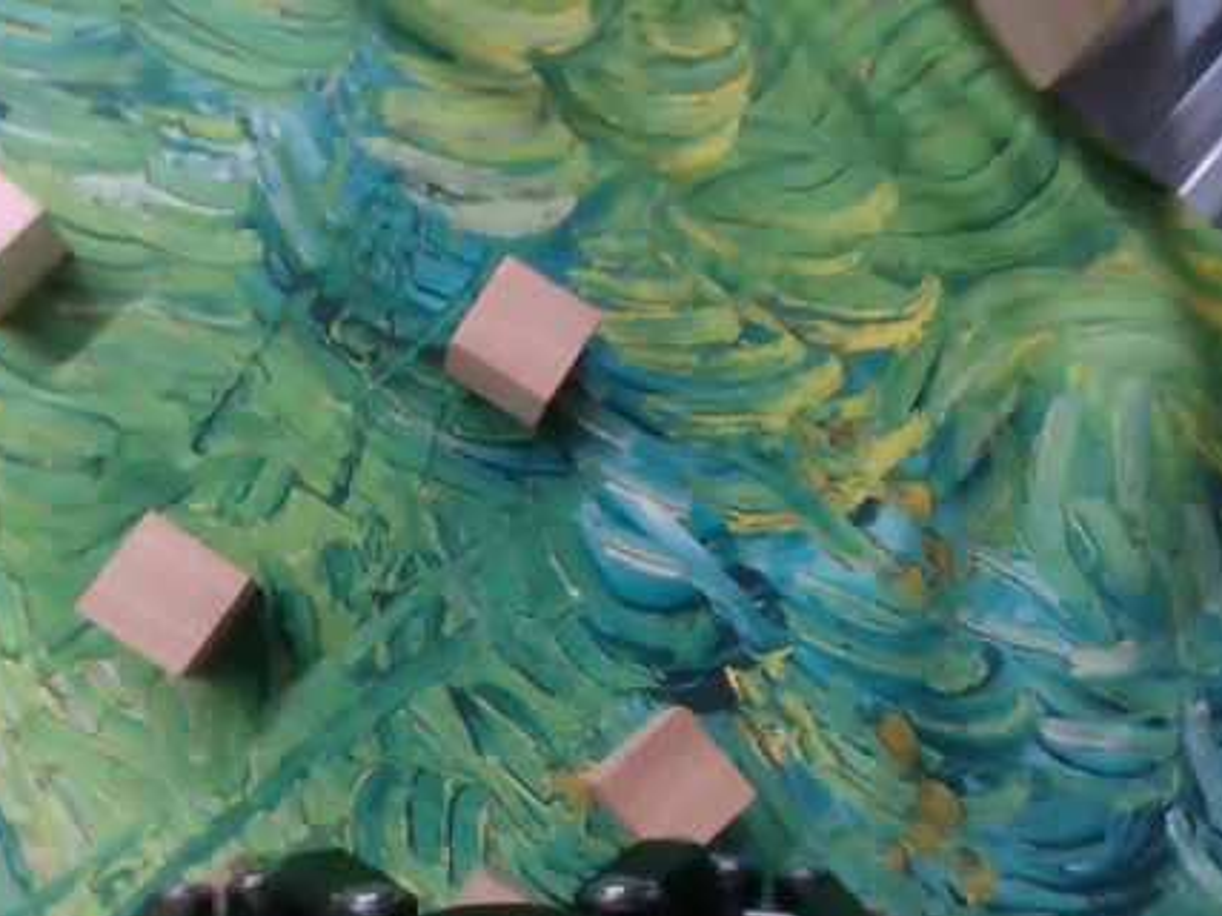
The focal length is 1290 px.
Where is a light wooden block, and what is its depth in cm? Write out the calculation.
Location: (170, 596)
Edge pixels: (114, 558), (219, 634)
Size in the image = sqrt((219 - 114)^2 + (634 - 558)^2) = 130 px
Actual size: about 3.1 cm
Depth = focal length * actual size / size in the image = 1290 * 3.1 / 130 = 30.8 cm
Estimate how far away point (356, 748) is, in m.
0.340
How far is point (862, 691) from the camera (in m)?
0.352
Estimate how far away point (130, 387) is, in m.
0.350
